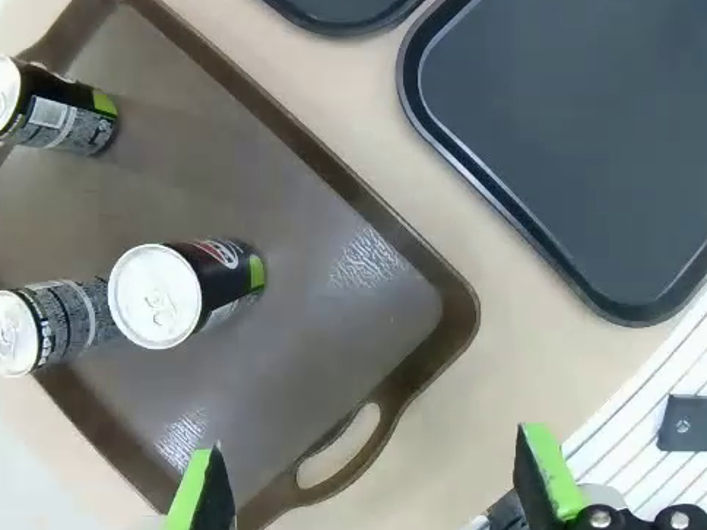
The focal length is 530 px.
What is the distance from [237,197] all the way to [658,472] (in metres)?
0.51

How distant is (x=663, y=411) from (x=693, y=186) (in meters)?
0.27

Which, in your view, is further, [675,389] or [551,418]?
[675,389]

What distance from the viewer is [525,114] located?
0.33m

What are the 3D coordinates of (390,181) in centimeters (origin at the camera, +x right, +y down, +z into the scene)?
(2.5, -5.5, 34.7)

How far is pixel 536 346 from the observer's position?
1.135 feet

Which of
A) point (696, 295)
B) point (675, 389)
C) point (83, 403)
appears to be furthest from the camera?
point (675, 389)

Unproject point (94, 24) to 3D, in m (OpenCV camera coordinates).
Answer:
(-0.202, -0.194, 0.355)

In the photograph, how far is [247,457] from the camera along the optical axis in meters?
0.37

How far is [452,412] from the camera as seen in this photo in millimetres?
356

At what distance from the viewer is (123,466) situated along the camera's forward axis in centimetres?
36.2

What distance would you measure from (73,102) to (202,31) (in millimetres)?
110

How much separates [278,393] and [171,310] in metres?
0.14

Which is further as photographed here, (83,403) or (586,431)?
(586,431)

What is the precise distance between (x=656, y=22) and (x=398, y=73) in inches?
7.90

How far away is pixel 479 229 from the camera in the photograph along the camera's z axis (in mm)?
344

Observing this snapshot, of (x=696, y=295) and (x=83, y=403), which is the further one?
(x=83, y=403)

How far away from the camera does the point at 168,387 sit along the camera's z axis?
14.74 inches

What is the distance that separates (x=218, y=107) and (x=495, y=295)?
23.0 cm

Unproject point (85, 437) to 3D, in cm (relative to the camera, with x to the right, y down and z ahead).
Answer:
(-20.7, 13.3, 35.9)

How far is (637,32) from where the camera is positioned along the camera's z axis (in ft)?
1.04

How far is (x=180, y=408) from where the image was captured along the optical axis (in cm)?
37.5

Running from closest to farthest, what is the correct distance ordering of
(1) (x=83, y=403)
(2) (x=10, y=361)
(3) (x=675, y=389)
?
(2) (x=10, y=361)
(1) (x=83, y=403)
(3) (x=675, y=389)
